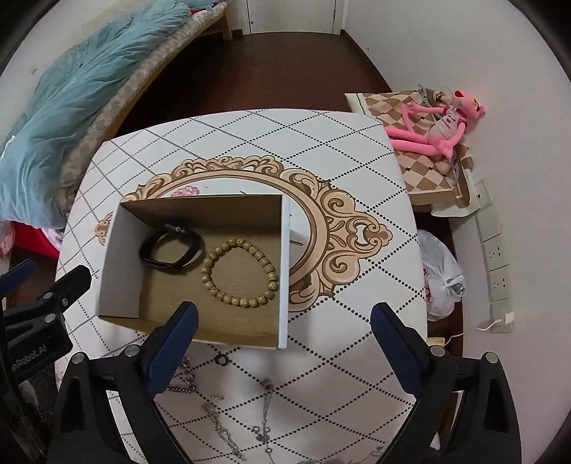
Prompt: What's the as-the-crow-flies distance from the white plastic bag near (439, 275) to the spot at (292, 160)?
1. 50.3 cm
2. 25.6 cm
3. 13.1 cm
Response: 1

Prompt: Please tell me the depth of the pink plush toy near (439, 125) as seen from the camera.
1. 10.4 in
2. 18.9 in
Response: 2

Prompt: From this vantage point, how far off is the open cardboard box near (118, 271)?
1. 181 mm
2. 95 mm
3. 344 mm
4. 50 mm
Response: 1

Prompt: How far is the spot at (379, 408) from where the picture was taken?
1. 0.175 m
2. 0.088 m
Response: 1

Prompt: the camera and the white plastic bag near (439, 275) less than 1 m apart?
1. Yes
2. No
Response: 1

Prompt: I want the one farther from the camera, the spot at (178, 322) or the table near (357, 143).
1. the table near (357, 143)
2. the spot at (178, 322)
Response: 1

